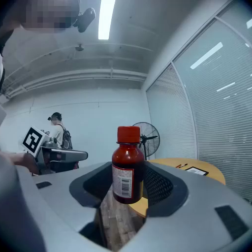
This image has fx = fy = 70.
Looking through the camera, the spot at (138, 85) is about 2.3m away.
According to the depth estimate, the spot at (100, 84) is 2.0m from the camera.
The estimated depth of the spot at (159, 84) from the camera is 1.4m.
